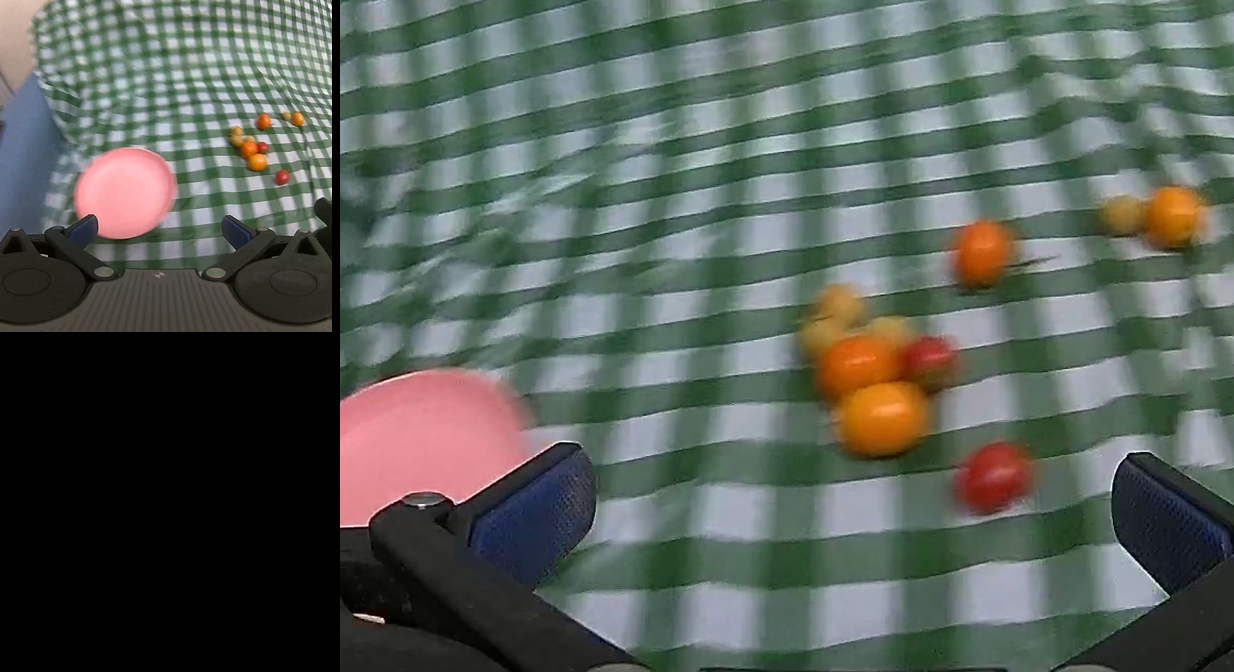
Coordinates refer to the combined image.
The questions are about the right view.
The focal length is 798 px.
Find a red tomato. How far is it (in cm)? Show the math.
Location: (994, 476)
Endpoints: (959, 502), (1026, 454)
Apparent span = sqrt((1026 - 959)^2 + (502 - 454)^2) = 82 px
True span: about 4.1 cm
Distance from the camera = focal length * true span / apparent span = 798 * 4.1 / 82 = 39.9 cm
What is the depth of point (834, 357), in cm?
45.7
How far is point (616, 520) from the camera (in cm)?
42.0
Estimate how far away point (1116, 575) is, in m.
0.330
